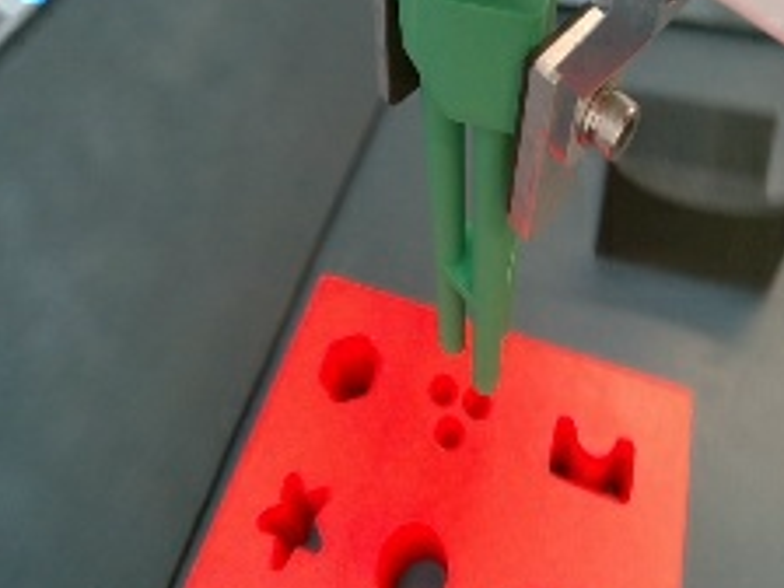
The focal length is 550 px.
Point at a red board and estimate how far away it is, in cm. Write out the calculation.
Position in the image: (551, 509)
Edges: (234, 484), (685, 504)
Size in the image = sqrt((685 - 234)^2 + (504 - 484)^2) = 451 px
True size: about 23.7 cm
Distance = focal length * true size / size in the image = 550 * 23.7 / 451 = 28.9 cm
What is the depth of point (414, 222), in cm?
44.3
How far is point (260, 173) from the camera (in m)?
0.412
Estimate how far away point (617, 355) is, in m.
0.369
